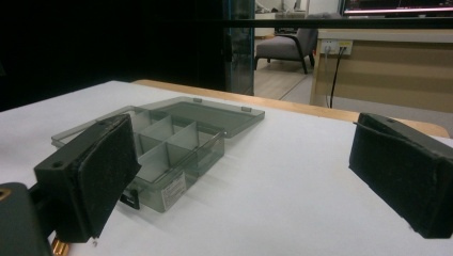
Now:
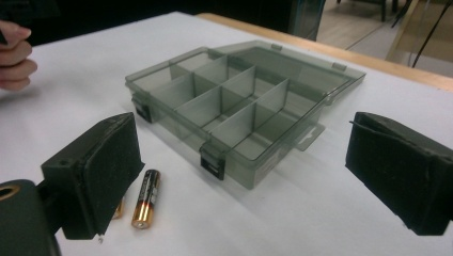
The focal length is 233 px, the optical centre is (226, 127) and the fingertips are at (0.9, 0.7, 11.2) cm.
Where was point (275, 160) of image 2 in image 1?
[183, 185]
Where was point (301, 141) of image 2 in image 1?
[210, 168]
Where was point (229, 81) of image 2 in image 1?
[147, 129]
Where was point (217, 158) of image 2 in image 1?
[129, 189]
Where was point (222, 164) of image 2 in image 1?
[135, 194]
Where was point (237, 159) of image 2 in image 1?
[146, 186]
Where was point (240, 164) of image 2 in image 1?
[151, 191]
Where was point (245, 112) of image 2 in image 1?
[157, 151]
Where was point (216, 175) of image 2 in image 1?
[132, 206]
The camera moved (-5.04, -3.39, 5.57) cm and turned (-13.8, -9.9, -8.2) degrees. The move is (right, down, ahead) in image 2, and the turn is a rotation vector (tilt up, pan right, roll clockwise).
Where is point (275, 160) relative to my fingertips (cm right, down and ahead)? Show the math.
Same point in image 1: (183, 185)
Lens distortion: small
Corrected for the turn = (183, 185) rotated by (13.8, 9.9, 8.2) degrees = (221, 124)
Parallax in x = 221 - 275 = -54 px
Pixels from centre = 221 - 226 = -5 px
Depth = (focal length * move right - pixels from centre * move ahead) / parallax = (233 * (-5.04) - (-5) * 5.57) / (-54) = (-1174.32 - (-27.85)) / (-54) = -1146.47 / (-54) = 21.2 cm
Right of the camera = (x - centre x) * depth / focal length = (275 - 226) * 21.2 / 233 = 4.5 cm
Down from the camera = (y - centre y) * depth / focal length = (160 - 127) * 21.2 / 233 = 3.0 cm
Offset = (right, down, depth) - fingertips = (4.5, 3.0, 21.2) - (0.9, 0.7, 11.2) = (3.6, 2.3, 10.0) cm
Would the fingertips close on that exact spot? no
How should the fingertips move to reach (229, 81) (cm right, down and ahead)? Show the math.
Same point in image 1: (147, 129)
Lens distortion: small
Corrected for the turn = (147, 129) rotated by (13.8, 9.9, 8.2) degrees = (193, 65)
Parallax in x = 193 - 229 = -36 px
Pixels from centre = 193 - 226 = -33 px
Depth = (focal length * move right - pixels from centre * move ahead) / parallax = (233 * (-5.04) - (-33) * 5.57) / (-36) = (-1174.32 - (-183.81)) / (-36) = -990.51 / (-36) = 27.5 cm
Right of the camera = (x - centre x) * depth / focal length = (229 - 226) * 27.5 / 233 = 0.4 cm
Down from the camera = (y - centre y) * depth / focal length = (81 - 127) * 27.5 / 233 = -5.4 cm
Offset = (right, down, depth) - fingertips = (0.4, -5.4, 27.5) - (0.9, 0.7, 11.2) = (-0.5, -6.1, 16.3) cm
Would the fingertips close on that exact spot? no
